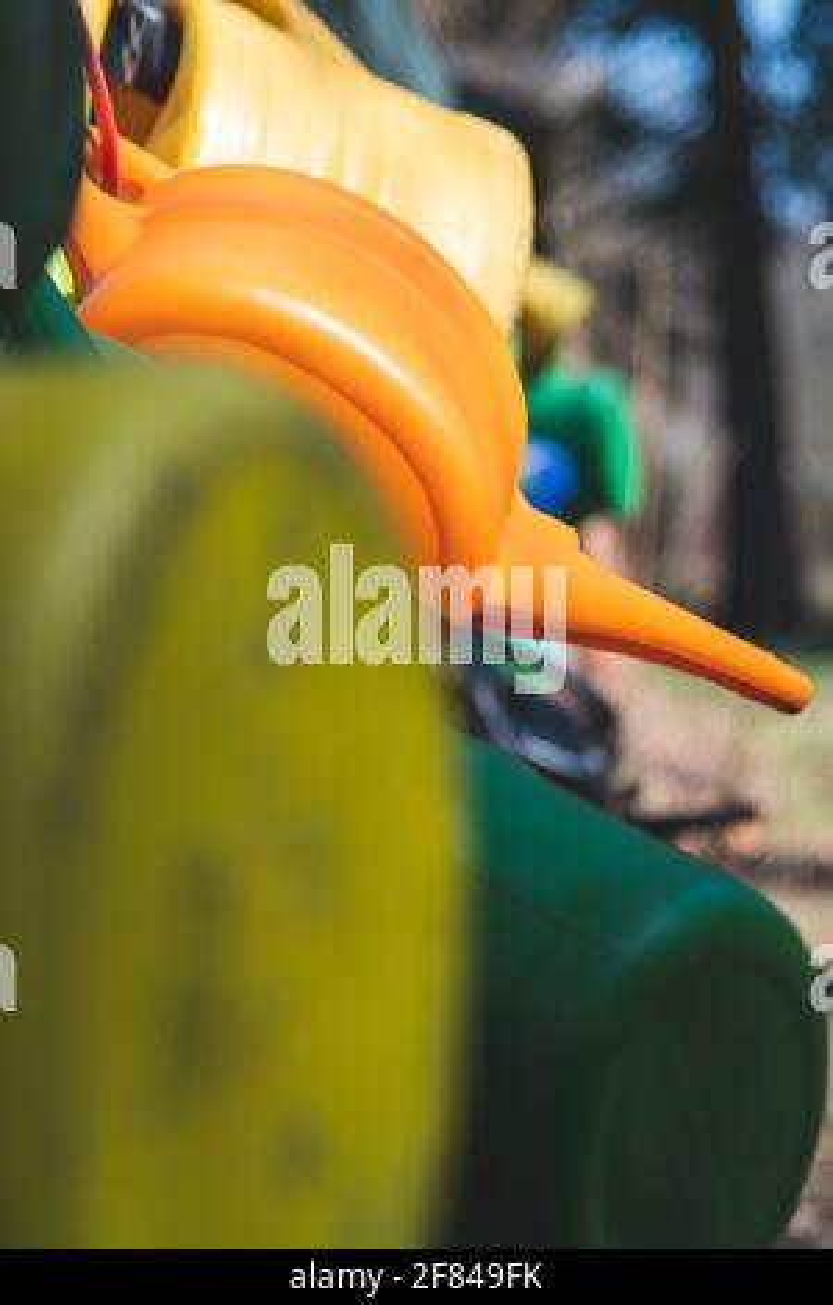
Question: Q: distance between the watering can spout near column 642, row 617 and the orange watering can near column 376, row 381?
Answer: Roughly 15.8 cm

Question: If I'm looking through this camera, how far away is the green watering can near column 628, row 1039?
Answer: Roughly 96.7 cm

